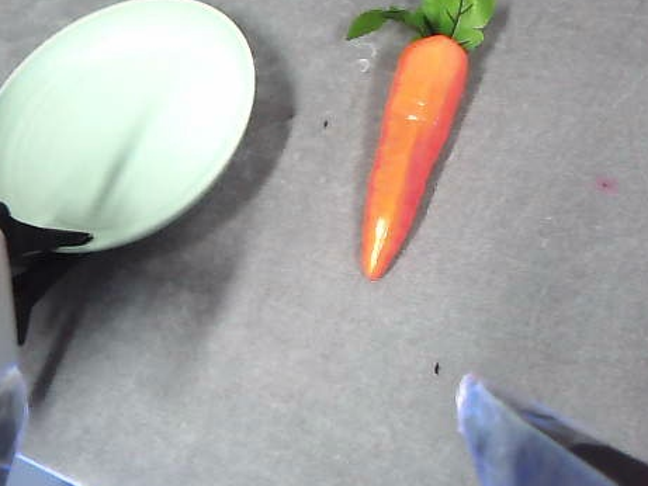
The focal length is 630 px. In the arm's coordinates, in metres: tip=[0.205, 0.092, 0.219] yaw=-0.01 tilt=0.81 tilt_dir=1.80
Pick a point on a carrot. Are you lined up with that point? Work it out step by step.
Carrot: at (456, 9)
Spot straight below the gripper: (340, 485)
Gap right in the picture ≈ 0.081 m
Gap up in the picture ≈ 0.255 m
Picture right, in the arm's axes = (cos(yaw), sin(yaw)) = (cos(-0.01), sin(-0.01)) = (1.000, -0.010)
Picture up, in the arm's axes = (-sin(yaw), cos(yaw)) = (0.010, 1.000)
Move = gap right × picture right + gap up × picture up = 0.081 × (1.000, -0.010) + 0.255 × (0.010, 1.000) = (0.084, 0.254) m
Goal = tip + move = (0.205, 0.092) + (0.084, 0.254) = (0.289, 0.346) m
Distance to move = √(0.084² + 0.254²) = 0.268 m
Lined up (within 0.02 m)? 0.268 ≥ 0.02, so no
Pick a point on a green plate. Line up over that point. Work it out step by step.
Green plate: at (113, 128)
Spot straight below the gripper: (340, 485)
Gap right in the picture ≈ -0.144 m
Gap up in the picture ≈ 0.235 m
Picture right, in the arm's axes = (cos(yaw), sin(yaw)) = (cos(-0.01), sin(-0.01)) = (1.000, -0.010)
Picture up, in the arm's axes = (-sin(yaw), cos(yaw)) = (0.010, 1.000)
Move = gap right × picture right + gap up × picture up = -0.144 × (1.000, -0.010) + 0.235 × (0.010, 1.000) = (-0.142, 0.236) m
Goal = tip + move = (0.205, 0.092) + (-0.142, 0.236) = (0.063, 0.328) m
Distance to move = √((-0.142)² + 0.236²) = 0.275 m
Lined up before the move (within 0.02 m)? 0.275 ≥ 0.02, so no
